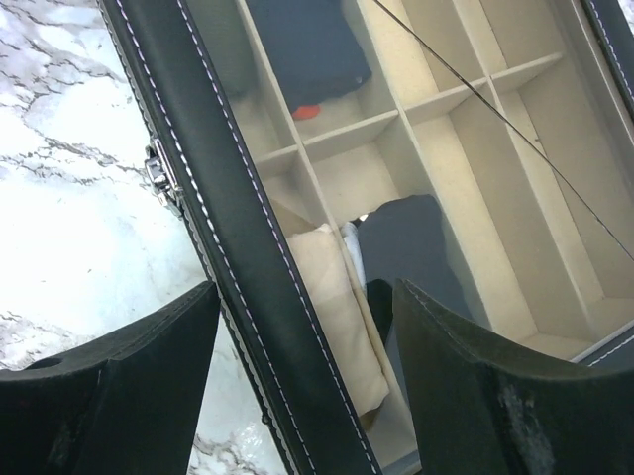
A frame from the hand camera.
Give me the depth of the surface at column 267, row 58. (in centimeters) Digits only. 18.5
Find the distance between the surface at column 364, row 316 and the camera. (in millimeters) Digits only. 179
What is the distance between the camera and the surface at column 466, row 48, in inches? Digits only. 8.9
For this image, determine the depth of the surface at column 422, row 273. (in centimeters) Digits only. 20.1
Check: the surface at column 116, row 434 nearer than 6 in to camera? yep
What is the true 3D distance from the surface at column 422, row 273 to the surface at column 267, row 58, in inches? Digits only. 5.2
